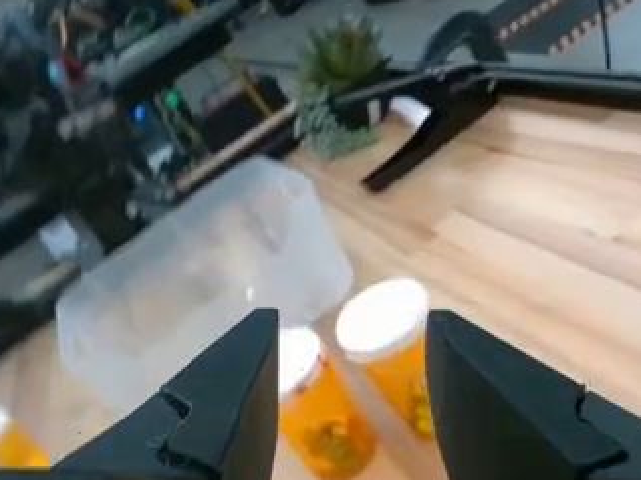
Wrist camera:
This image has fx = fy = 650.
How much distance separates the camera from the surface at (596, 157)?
0.429m

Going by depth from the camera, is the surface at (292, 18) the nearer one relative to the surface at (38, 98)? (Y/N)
N

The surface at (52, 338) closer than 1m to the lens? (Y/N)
Y

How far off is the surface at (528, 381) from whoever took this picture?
0.079m

